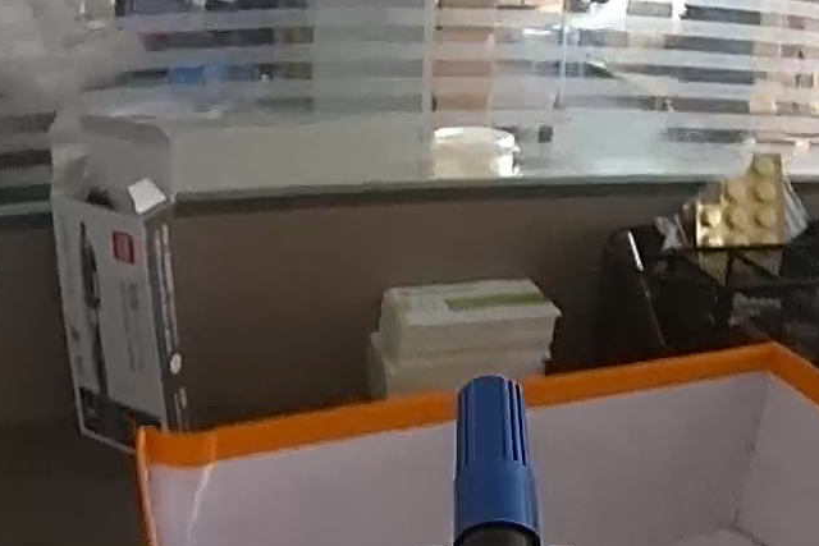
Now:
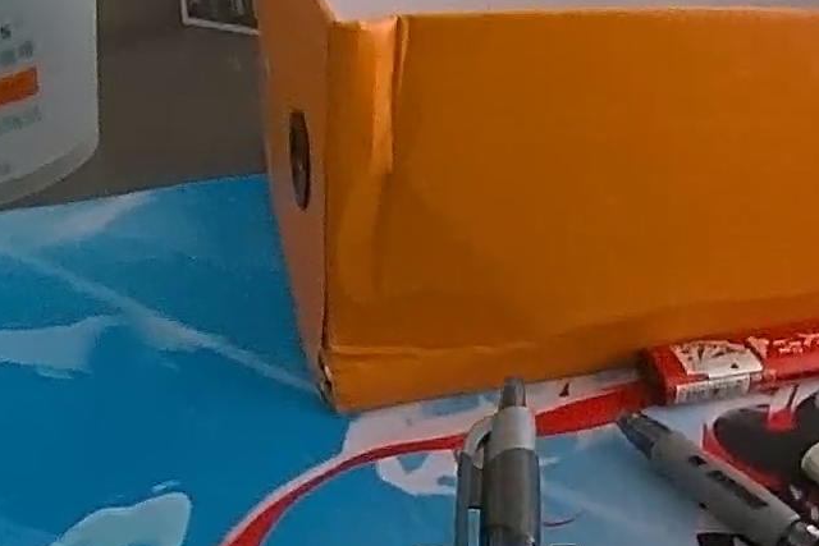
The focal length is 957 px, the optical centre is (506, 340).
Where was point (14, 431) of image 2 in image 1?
out of view
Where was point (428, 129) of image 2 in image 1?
out of view
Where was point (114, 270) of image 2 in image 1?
out of view
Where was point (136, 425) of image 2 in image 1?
out of view
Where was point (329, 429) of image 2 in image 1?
out of view
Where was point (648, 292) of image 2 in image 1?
out of view
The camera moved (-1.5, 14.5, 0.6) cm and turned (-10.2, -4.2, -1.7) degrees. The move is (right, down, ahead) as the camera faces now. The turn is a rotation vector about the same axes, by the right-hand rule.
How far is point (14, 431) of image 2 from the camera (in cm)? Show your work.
Same point in image 1: out of view, so can't triangulate
Depth ≈ 23.0 cm
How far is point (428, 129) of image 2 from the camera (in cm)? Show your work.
Same point in image 1: out of view, so can't triangulate
Depth ≈ 20.6 cm
